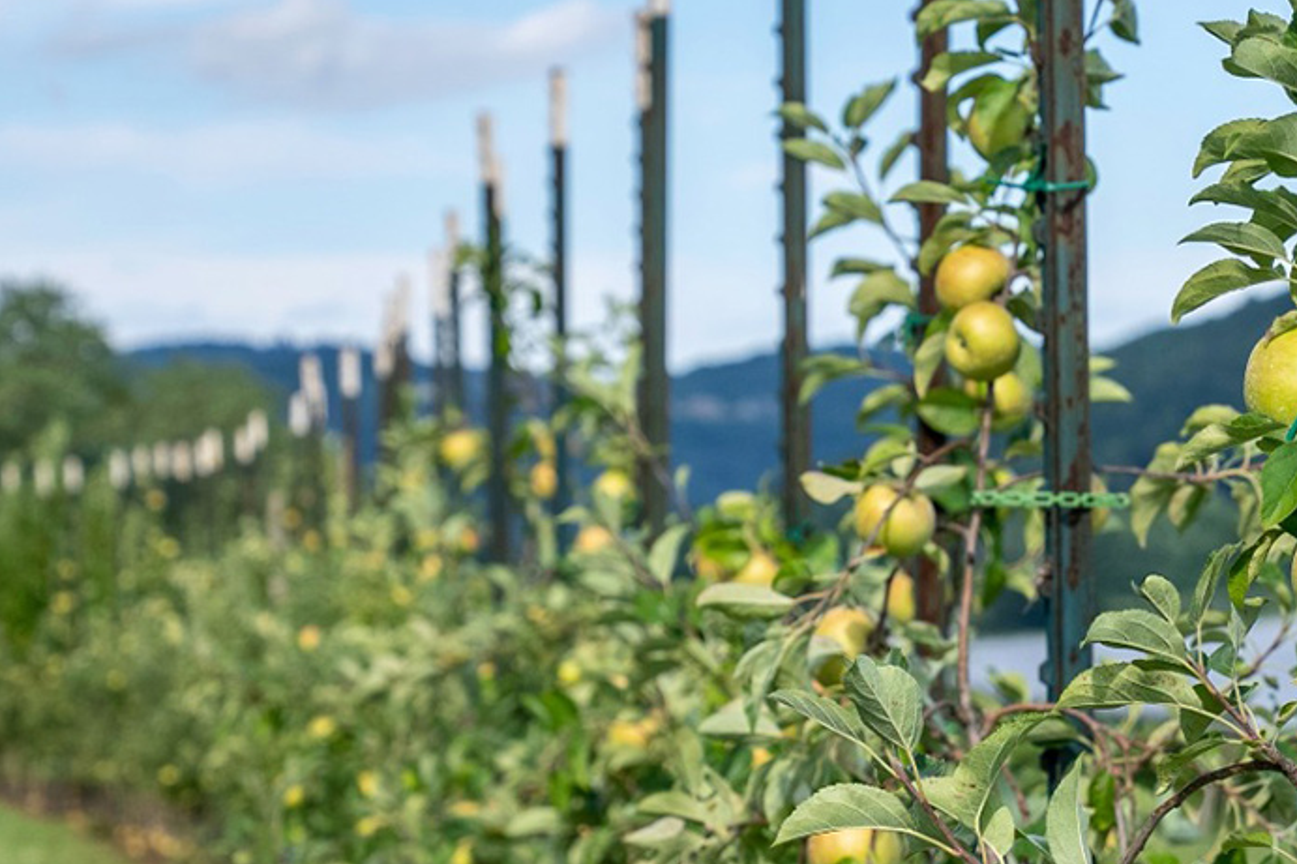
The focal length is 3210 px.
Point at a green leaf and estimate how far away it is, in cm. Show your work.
Pixel: (851, 812)
Opposite edges: (784, 818), (913, 810)
Size in the image = √((913 − 784)² + (818 − 810)²) = 129 px
True size ≈ 7.3 cm
Depth = focal length × true size / size in the image = 3210 × 7.3 / 129 = 181.7 cm
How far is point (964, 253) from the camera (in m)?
2.594
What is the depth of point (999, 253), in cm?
261.5
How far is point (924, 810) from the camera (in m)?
1.851
